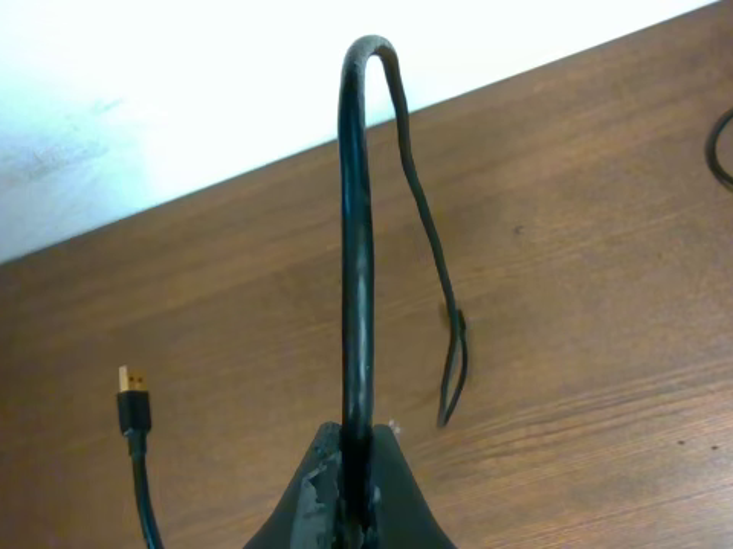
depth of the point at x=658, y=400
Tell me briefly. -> 46.0 cm.
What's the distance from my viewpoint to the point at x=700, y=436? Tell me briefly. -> Depth: 44.2 cm.
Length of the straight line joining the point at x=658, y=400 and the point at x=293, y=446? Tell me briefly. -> approx 35.8 cm
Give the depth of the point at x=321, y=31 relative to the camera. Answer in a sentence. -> I'd say 49.3 cm.
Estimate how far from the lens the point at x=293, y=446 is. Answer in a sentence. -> I'd say 51.4 cm.
